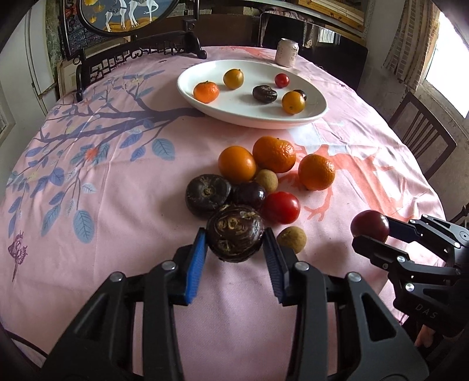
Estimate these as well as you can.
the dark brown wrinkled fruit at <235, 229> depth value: 109 millimetres
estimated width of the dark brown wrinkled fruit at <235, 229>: 37 millimetres
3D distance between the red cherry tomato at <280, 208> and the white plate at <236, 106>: 181 millimetres
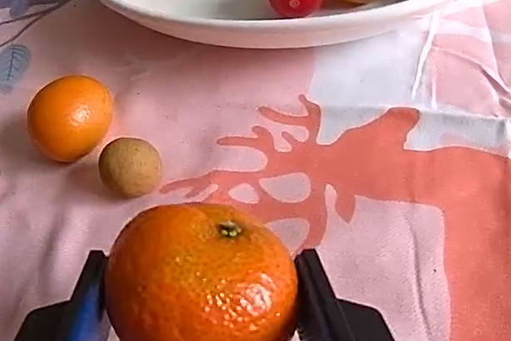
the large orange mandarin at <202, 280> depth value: 98 millimetres
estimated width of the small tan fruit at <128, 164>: 24 millimetres
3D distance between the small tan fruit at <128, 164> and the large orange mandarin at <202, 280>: 103 millimetres
